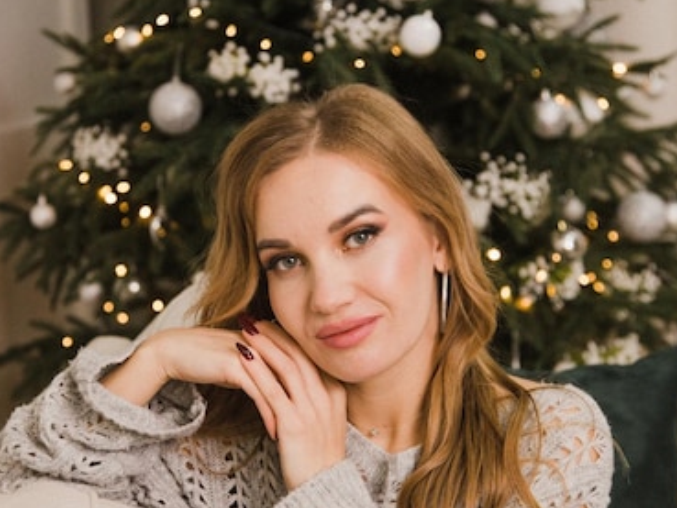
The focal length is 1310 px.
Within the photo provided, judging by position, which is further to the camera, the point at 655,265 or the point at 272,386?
the point at 655,265

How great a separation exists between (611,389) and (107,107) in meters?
1.28

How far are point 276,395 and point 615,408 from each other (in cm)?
58

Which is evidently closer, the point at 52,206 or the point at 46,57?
the point at 52,206

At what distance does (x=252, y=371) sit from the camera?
5.29 ft

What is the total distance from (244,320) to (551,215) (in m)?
1.18

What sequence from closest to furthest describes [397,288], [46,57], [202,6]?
[397,288], [202,6], [46,57]

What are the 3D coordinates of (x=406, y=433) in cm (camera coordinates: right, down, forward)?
(9, 23, 169)

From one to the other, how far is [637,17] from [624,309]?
1.27 m

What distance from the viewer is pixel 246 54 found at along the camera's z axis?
262 cm

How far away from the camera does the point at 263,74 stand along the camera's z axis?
2.54 meters

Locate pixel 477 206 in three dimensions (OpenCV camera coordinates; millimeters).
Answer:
(272, -93, 2586)

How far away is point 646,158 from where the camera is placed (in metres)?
2.94

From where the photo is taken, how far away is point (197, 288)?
1976 millimetres

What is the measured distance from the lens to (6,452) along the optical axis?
160 cm

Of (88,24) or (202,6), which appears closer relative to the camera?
(202,6)

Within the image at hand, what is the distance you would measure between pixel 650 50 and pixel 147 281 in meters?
1.69

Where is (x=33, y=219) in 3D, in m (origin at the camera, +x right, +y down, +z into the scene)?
(-0.65, -0.08, 2.79)

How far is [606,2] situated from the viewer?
147 inches

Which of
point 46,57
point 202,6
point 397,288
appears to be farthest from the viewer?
point 46,57

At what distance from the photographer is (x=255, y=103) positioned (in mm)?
2671

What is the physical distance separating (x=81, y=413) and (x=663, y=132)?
1.67 m

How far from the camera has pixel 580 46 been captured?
2685 millimetres
